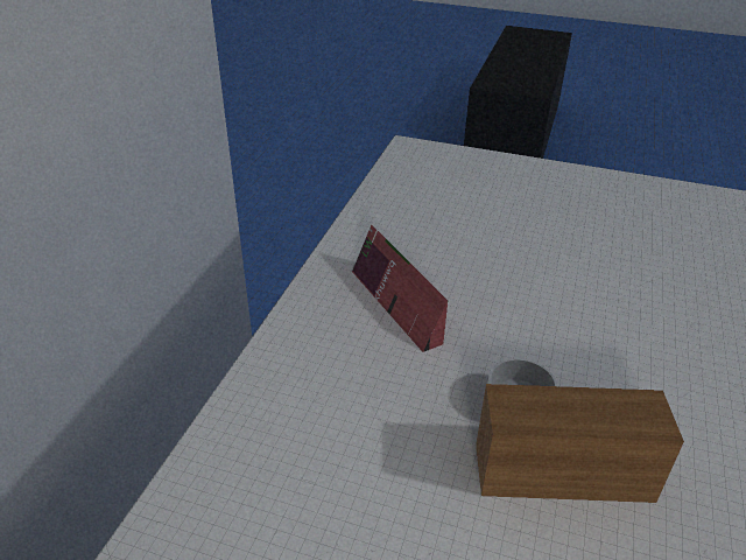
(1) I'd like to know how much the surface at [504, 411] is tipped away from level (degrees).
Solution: 0°
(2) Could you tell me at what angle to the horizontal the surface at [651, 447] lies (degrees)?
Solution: 90°
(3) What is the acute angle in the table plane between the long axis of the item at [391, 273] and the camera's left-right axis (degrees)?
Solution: 61°
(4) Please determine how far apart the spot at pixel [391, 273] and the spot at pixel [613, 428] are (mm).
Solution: 260 mm
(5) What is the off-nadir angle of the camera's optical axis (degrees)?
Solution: 53°
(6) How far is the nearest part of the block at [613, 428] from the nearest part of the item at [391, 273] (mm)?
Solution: 107 mm
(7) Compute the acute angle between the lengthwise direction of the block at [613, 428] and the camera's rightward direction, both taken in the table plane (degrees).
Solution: 2°
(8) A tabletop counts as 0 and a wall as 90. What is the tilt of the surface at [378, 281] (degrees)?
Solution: 67°
